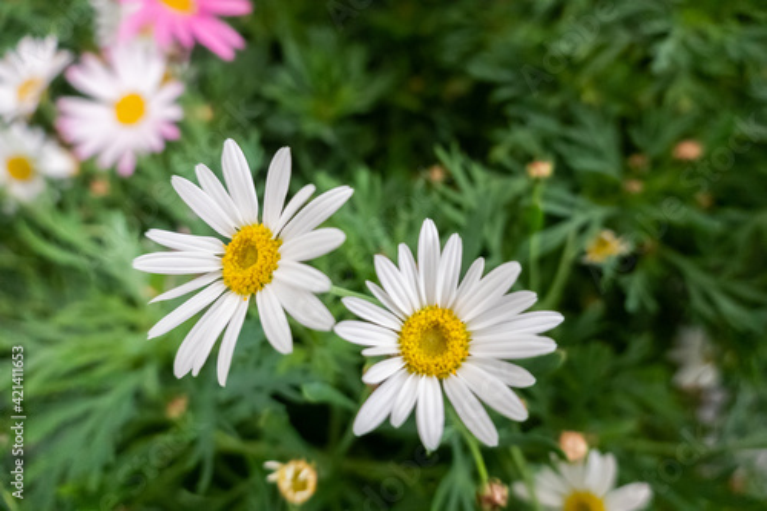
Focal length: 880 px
Question: More than 1.9cm wide: is that true of the pink flower near (120, 108)?
Answer: yes

Question: Jaw opening for the white petal near (513, 347)? Give it in cm.
Answer: 0.4cm

Question: Give me a length estimate for the white petal near (513, 347). Give it in cm.
Answer: 1.4cm

Question: width check, the white daisy flower near (244, 260) vs 2cm: is it wider
Answer: yes

Question: Can you estimate how far the white daisy flower near (244, 260) is from the white petal near (513, 347)? Give it in cm.
Answer: 4.9cm

Question: Let's figure out how wide the yellow pollen disc near (434, 342) is. Give it in cm.
Answer: 1.2cm

Question: How far off is the pink flower near (120, 108) from whoever took this picture? Give it in cm.
Answer: 27.9cm

